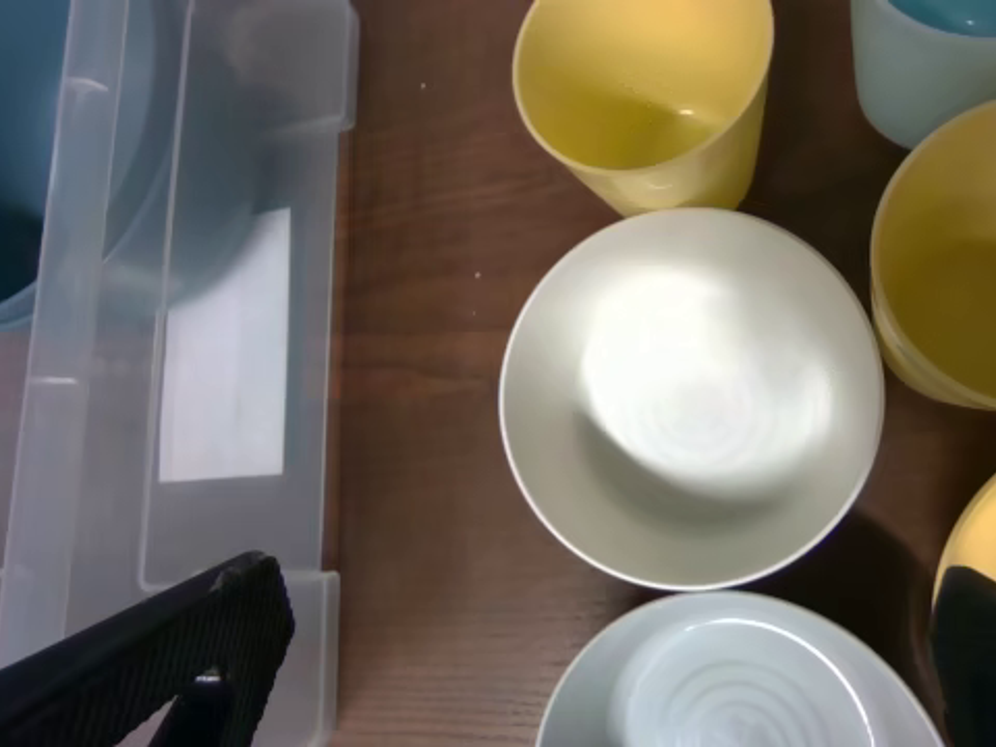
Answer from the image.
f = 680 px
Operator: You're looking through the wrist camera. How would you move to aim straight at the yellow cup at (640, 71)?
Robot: 0.5 inches right, 2.7 inches up
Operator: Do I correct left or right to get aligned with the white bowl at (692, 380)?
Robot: right
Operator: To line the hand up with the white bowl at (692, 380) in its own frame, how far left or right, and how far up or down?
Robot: 1.3 inches right, 1.4 inches down
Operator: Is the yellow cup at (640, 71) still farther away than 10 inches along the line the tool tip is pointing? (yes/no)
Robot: no
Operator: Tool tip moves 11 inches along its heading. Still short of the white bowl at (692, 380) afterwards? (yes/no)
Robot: no
